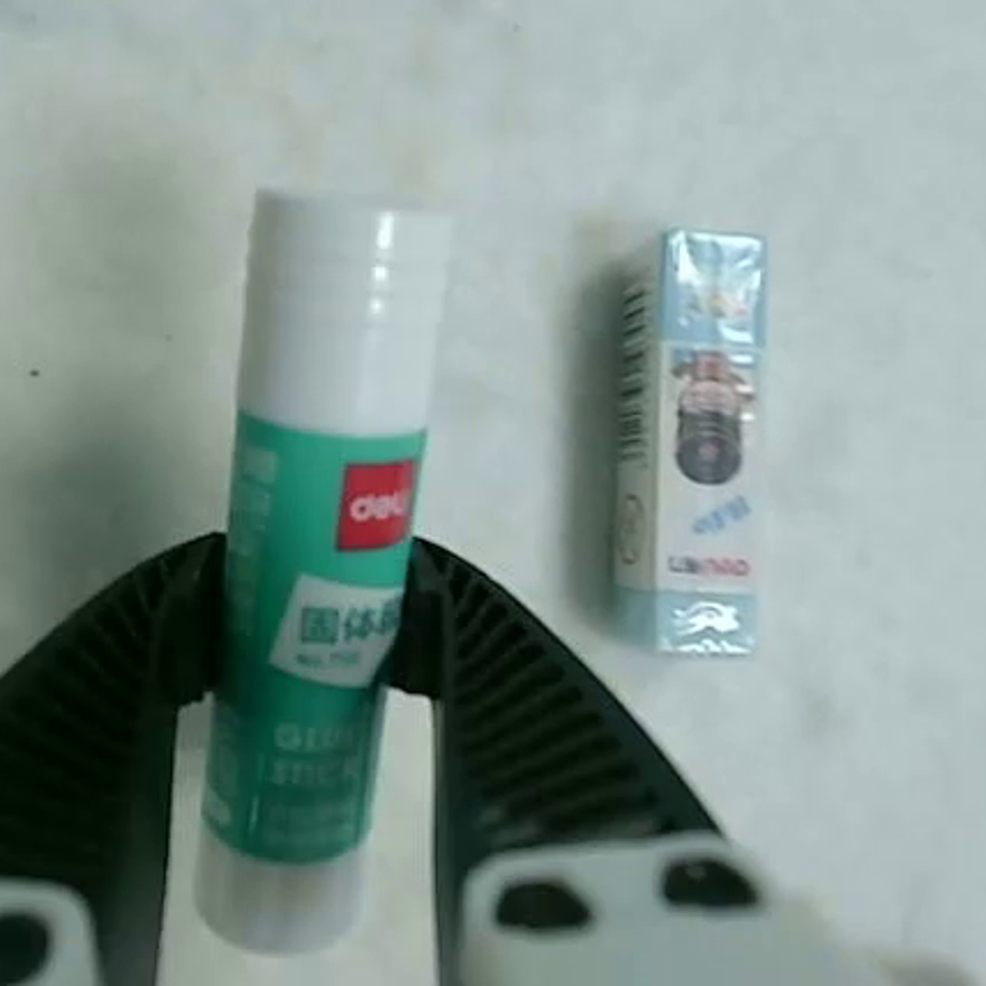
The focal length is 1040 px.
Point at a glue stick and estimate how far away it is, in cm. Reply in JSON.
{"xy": [330, 457], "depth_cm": 10.9}
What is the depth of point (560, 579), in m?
0.156
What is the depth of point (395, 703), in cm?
15.3
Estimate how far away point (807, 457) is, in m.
0.162
